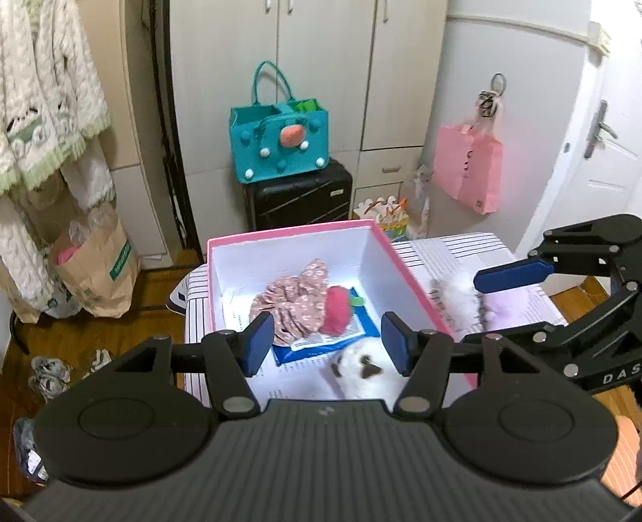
Work out which of the blue packet located at (321, 343) and the surface at (178, 357) is closer to the camera.
surface at (178, 357)
Report the depth value at the black suitcase located at (299, 197). Report lengths in centimeters. Number only.
94.8
Check the photo: how much farther is the surface at (535, 39) than the surface at (356, 381) in centimeters? Number only.
33.6
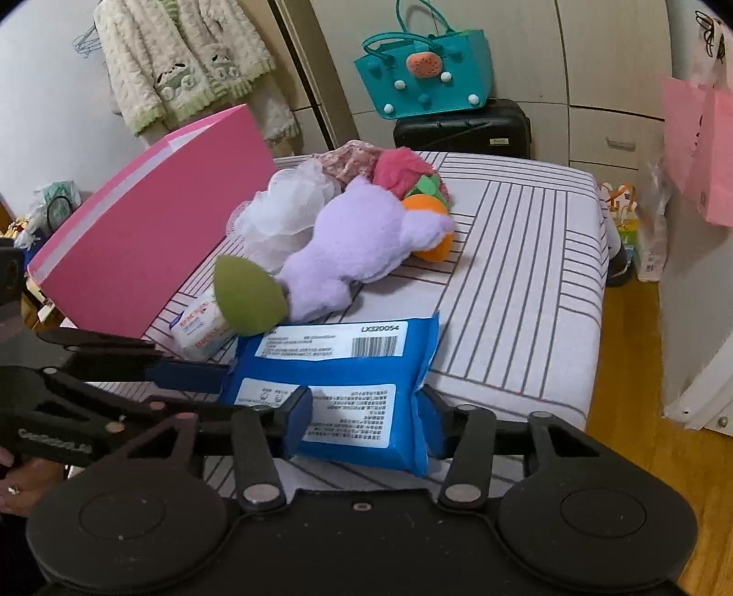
Work out which of the black suitcase located at (463, 129) and the striped bed located at (518, 275) is closer to the camera.
striped bed
Report the depth value at the tall pink box located at (151, 248). Report lengths in centimeters. Number only.
26.7
Check the photo: how much farther is the surface at (450, 297) than the blue wipes pack located at (339, 367) in centimeters? Number only.
3.6
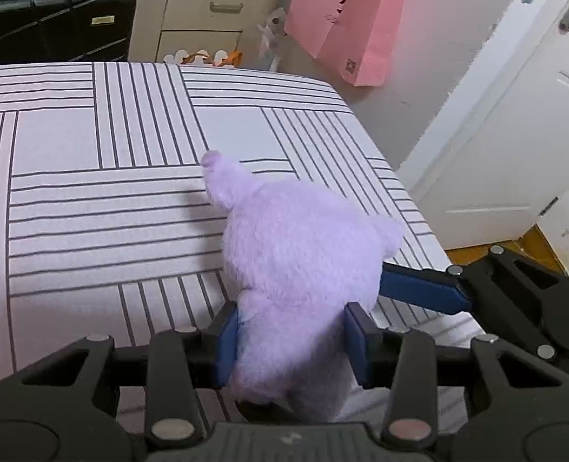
Work out which of the pink paper bag located at (349, 20) and the striped cloth located at (78, 208) is closer to the camera.
striped cloth
Report the depth value at the black suitcase located at (51, 20). Report lengths in centimeters. Number only.
59.1
Check the photo: how much farther is the surface at (307, 89) than the surface at (522, 399) in centimeters? Number only.
29.5
